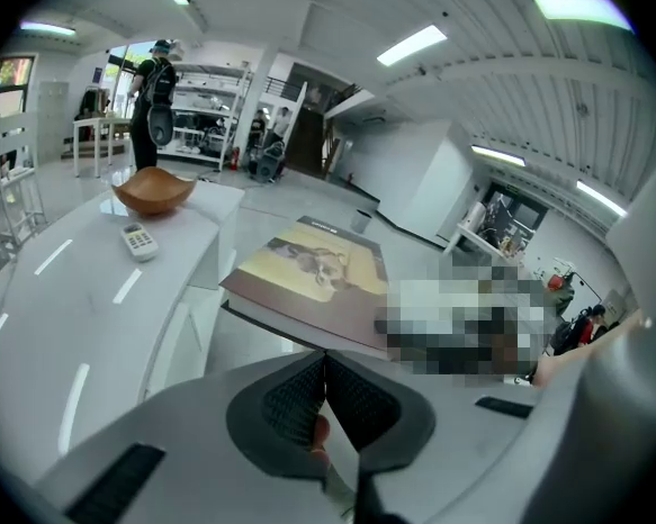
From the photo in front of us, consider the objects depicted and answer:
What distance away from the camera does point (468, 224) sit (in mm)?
1513

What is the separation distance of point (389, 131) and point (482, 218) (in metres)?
4.261

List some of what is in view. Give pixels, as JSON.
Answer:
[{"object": "brown bowl", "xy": [153, 190]}, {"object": "book", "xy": [311, 277]}]

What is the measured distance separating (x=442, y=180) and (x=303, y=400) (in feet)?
14.945

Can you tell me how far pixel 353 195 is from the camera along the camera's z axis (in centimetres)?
408.6

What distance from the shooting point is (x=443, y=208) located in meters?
3.698

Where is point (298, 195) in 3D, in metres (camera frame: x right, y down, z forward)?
(-0.502, -1.160, 2.848)

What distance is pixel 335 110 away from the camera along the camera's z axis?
4578 mm

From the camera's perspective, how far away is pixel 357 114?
173.70 inches

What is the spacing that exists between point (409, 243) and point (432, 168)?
5.841 ft

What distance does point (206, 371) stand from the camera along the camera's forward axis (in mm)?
425

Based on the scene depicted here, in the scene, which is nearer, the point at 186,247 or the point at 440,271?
the point at 186,247

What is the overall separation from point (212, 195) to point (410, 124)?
5.136 meters

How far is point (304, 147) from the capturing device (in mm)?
4689

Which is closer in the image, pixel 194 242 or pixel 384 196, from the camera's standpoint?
pixel 194 242

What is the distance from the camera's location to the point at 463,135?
2.735 metres

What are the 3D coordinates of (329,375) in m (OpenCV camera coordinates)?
(0.001, 0.069, 0.093)

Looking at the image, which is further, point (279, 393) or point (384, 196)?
point (384, 196)
